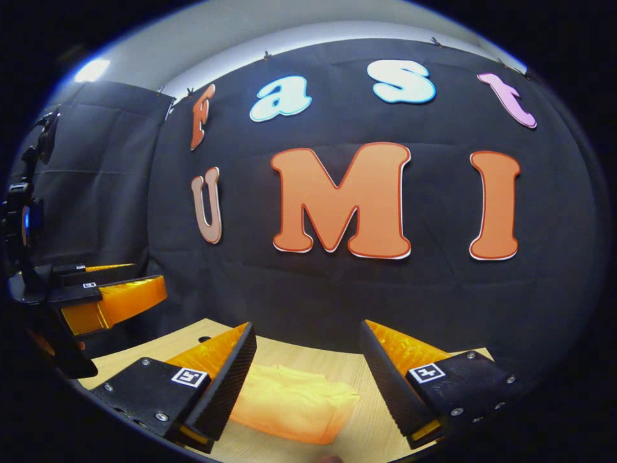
the spot at pixel (213,253) observed depth: 69 centimetres.
depth reading for the wooden table @ (353,366): 48 centimetres.
range to the spot at pixel (202,368): 7 centimetres.
distance the spot at pixel (283,103) to the wooden table @ (353,366): 95 centimetres.
